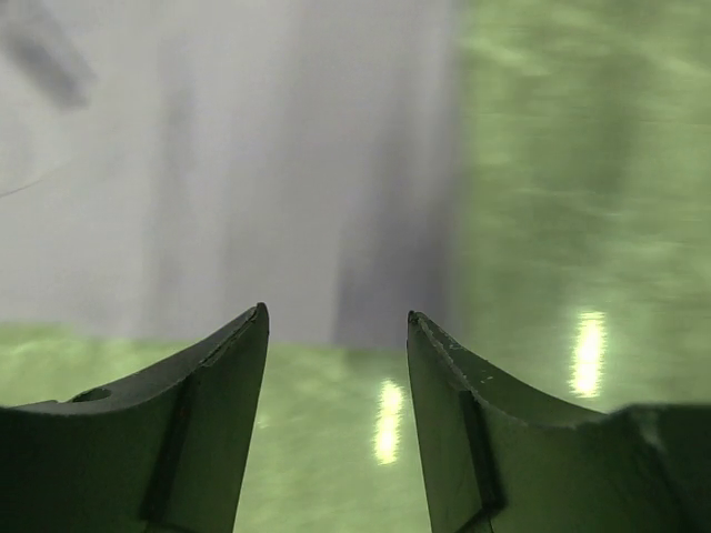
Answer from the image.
Could you estimate how far the spot at pixel x=387, y=340 is from the camera, in cm? Return JSON. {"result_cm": 22.3}
Which is farther from the spot the photo was taken from, the spot at pixel x=492, y=56 or the spot at pixel x=237, y=230? Return JSON. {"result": "spot at pixel x=237, y=230"}
Estimate the distance that separates the spot at pixel x=387, y=340 and the spot at pixel x=530, y=160. (in cm) Return JSON. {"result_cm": 11.2}
Estimate the real-world distance between the spot at pixel x=579, y=30 and the spot at pixel x=492, y=56. (in cm) Return JSON. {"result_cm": 3.9}
Depth-wise, which is further back, the spot at pixel x=284, y=383 or the spot at pixel x=530, y=160? Return JSON. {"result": "spot at pixel x=284, y=383"}
What depth does the camera see the spot at pixel x=579, y=30 at, in cm? Return JSON. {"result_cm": 20.0}
